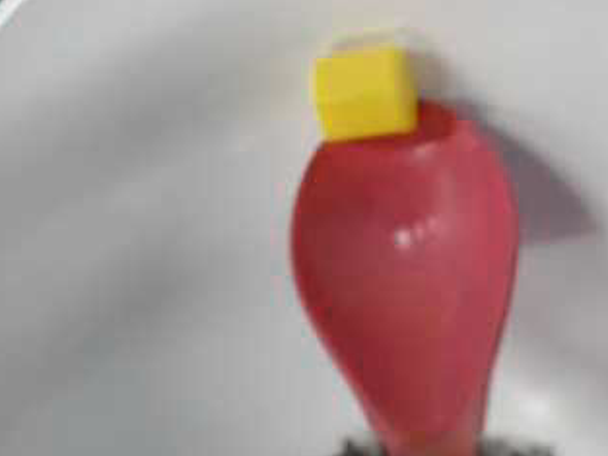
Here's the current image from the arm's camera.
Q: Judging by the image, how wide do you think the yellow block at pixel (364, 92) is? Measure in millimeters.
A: 15 mm.
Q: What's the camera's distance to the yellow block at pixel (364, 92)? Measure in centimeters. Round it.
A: 19 cm.
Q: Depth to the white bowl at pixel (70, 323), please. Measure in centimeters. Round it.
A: 20 cm.
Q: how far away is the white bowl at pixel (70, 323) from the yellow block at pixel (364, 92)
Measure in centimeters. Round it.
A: 6 cm.
